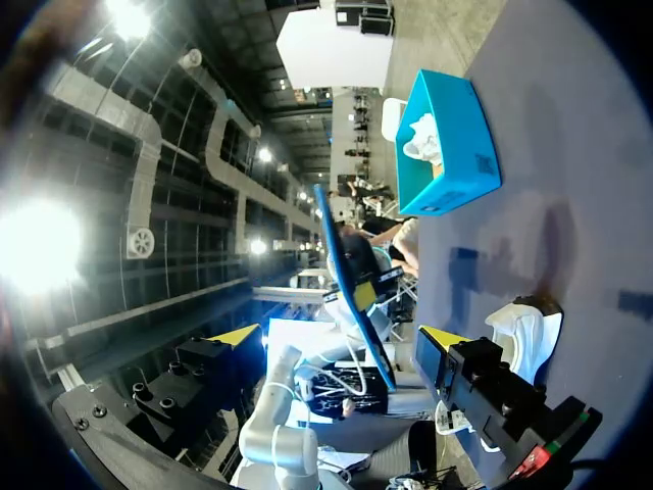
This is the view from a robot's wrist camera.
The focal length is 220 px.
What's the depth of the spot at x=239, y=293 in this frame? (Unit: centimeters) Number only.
614.6
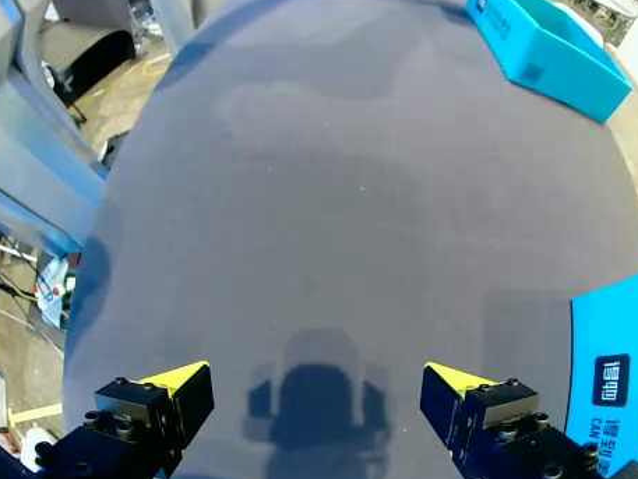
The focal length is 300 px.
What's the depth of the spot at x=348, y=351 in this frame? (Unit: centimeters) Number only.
26.0
